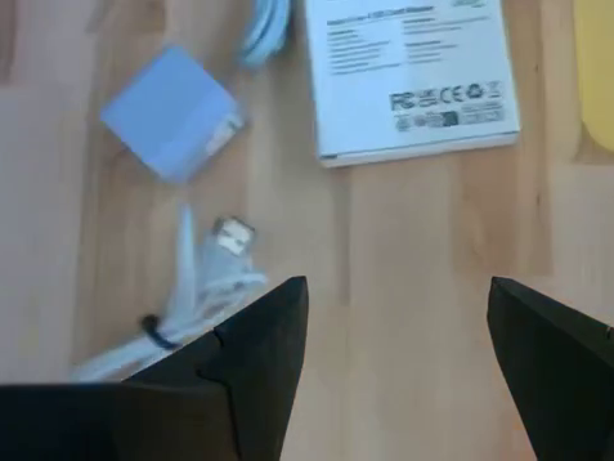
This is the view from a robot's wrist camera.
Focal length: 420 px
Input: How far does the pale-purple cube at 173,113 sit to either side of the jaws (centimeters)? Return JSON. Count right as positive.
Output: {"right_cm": -9.4}
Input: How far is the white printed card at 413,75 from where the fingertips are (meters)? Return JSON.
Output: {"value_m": 0.106}
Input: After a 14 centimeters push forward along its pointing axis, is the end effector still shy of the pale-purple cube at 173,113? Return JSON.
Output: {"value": false}
